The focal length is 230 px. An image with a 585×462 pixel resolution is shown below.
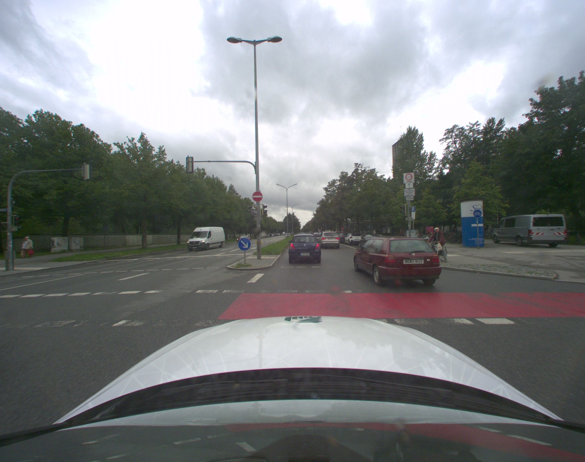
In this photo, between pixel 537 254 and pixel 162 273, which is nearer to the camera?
pixel 162 273

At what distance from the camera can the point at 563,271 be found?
8.04m

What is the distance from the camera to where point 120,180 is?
2404cm

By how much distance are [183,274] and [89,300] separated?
336cm

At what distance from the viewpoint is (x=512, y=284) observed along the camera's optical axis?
6109mm

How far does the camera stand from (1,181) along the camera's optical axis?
19.5m

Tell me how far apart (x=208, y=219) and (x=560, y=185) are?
149ft

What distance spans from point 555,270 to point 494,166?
21780mm

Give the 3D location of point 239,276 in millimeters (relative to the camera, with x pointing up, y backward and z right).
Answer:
(-1589, -8065, -1844)

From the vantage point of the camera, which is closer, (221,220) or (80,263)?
(80,263)

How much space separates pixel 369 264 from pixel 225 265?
22.5ft

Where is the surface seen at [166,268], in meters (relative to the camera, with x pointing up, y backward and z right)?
(-1.74, -10.90, -5.94)

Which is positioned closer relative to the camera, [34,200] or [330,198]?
[34,200]

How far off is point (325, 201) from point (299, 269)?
38.2 meters

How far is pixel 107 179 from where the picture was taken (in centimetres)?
2286

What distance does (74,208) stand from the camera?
2726 centimetres

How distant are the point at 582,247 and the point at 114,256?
3526 cm

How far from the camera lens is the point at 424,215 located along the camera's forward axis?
86.3ft

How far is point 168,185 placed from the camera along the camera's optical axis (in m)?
24.6

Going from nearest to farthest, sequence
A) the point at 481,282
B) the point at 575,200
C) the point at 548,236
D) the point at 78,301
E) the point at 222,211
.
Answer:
the point at 78,301
the point at 481,282
the point at 548,236
the point at 575,200
the point at 222,211

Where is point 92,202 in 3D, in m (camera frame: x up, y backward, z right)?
(3.05, -24.81, -21.24)

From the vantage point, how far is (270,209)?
12.9 m

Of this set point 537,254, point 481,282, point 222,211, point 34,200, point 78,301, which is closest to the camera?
point 78,301
